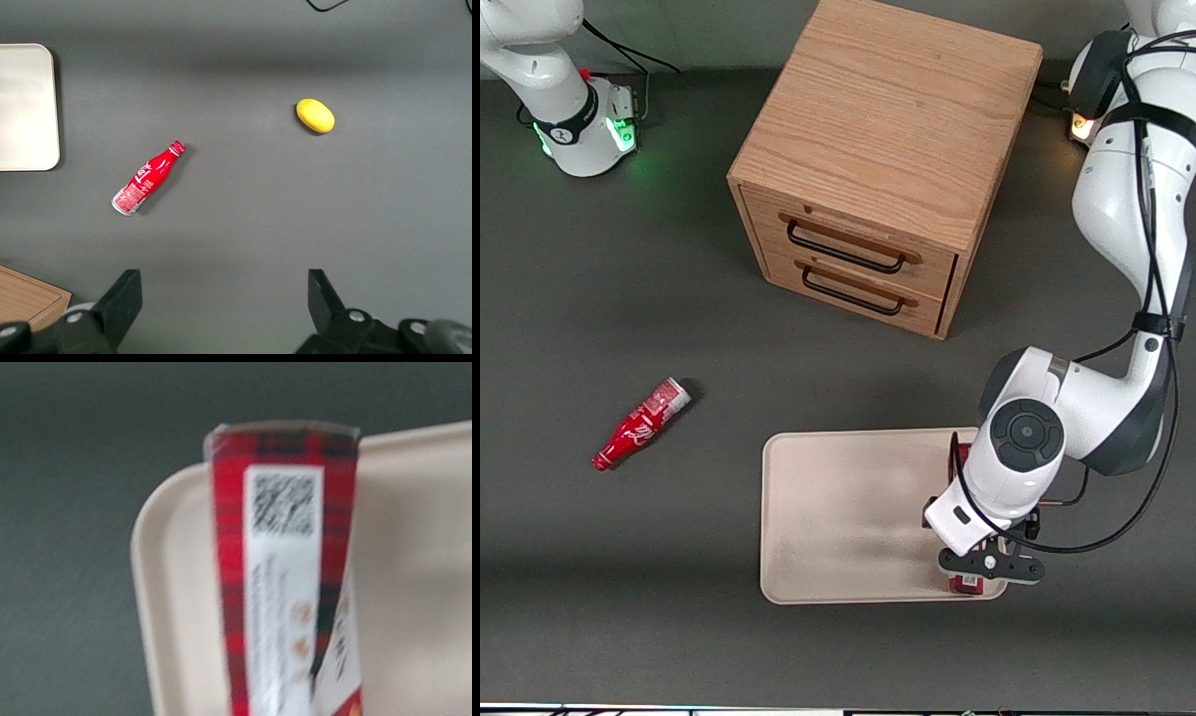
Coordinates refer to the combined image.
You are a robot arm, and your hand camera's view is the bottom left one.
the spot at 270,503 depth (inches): 5.6
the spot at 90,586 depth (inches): 10.4
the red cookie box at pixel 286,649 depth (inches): 5.5
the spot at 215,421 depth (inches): 10.1
